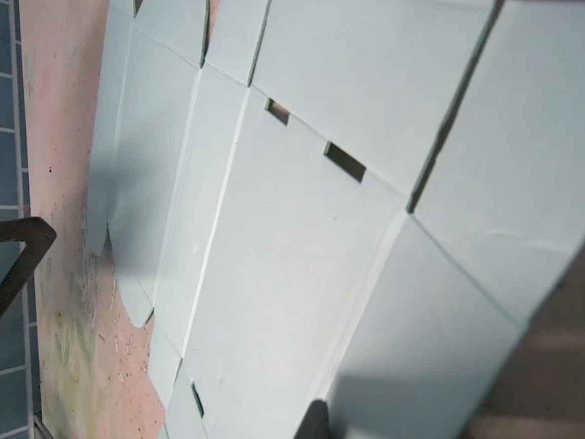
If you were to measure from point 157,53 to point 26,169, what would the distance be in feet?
1.981

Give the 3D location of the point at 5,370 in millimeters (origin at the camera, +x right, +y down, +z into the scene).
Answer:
(-448, 227, 653)

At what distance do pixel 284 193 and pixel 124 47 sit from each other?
21.1 centimetres

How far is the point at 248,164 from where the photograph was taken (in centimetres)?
14.5

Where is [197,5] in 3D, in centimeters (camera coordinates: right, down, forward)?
(-4.5, -10.1, 18.7)

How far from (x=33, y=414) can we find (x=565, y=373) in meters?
0.816

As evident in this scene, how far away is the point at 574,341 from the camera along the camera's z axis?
0.202 feet

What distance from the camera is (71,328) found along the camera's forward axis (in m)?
0.439

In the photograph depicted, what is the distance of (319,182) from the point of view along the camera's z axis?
0.110m

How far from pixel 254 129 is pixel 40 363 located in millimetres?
643

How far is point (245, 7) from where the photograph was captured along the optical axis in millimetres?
150

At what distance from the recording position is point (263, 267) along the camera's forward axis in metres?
0.136

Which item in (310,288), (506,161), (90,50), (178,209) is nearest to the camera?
(506,161)

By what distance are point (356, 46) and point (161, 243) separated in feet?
0.550

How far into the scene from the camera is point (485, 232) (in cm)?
6.7

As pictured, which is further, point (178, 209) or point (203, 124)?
point (178, 209)

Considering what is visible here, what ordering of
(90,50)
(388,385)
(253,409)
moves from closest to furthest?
(388,385) < (253,409) < (90,50)

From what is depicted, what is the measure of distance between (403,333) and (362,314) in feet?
0.045

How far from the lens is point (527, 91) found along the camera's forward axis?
6.0cm

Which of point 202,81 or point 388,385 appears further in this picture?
point 202,81

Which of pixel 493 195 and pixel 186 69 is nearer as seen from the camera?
pixel 493 195

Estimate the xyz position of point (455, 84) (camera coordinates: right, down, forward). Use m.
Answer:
(0.037, -0.029, 0.072)

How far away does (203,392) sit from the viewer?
17.7cm
